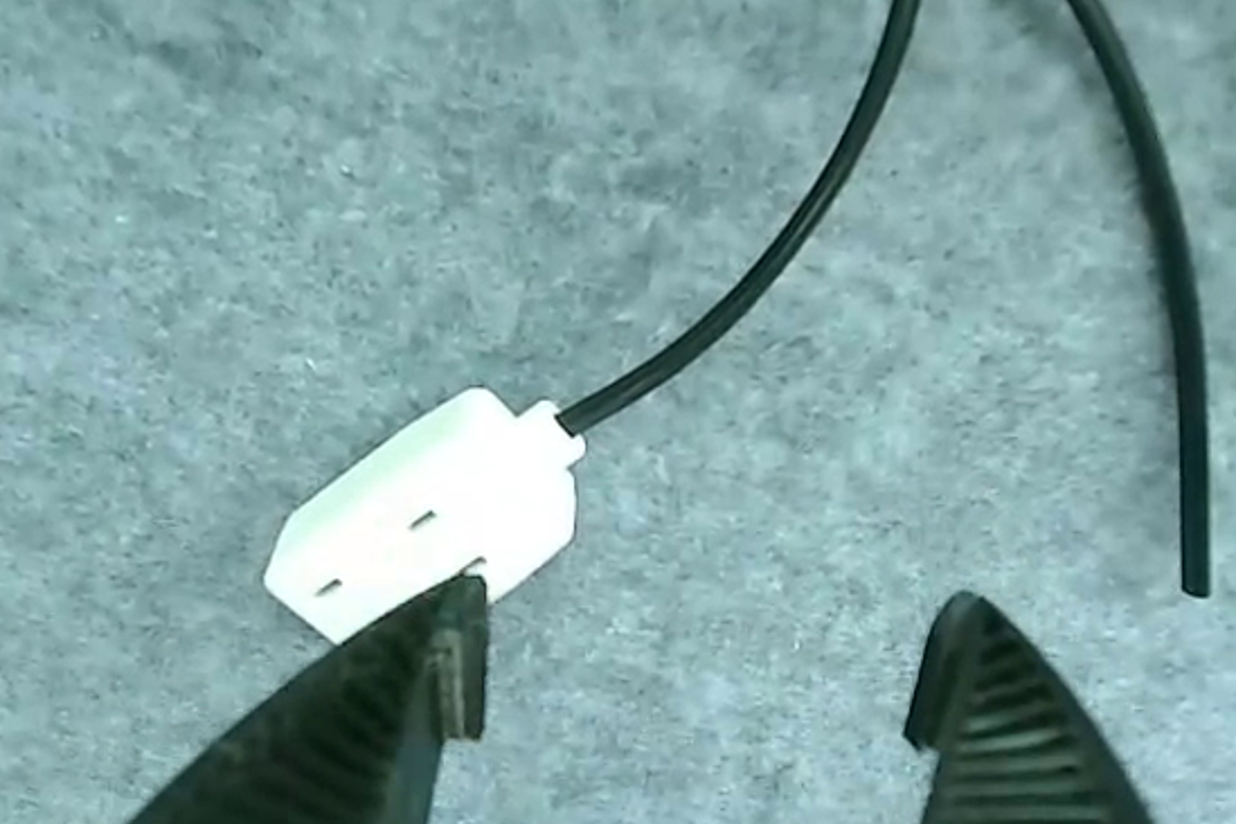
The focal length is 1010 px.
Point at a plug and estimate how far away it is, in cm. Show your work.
Pixel: (467, 491)
Opposite edges: (306, 622), (563, 429)
Span in the image = √((563 − 306)² + (622 − 429)²) = 321 px
Real span ≈ 5.5 cm
Distance = focal length × real span / span in the image = 1010 × 5.5 / 321 = 17.3 cm
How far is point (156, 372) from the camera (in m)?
0.178
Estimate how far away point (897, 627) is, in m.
0.197
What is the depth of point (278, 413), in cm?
18.1
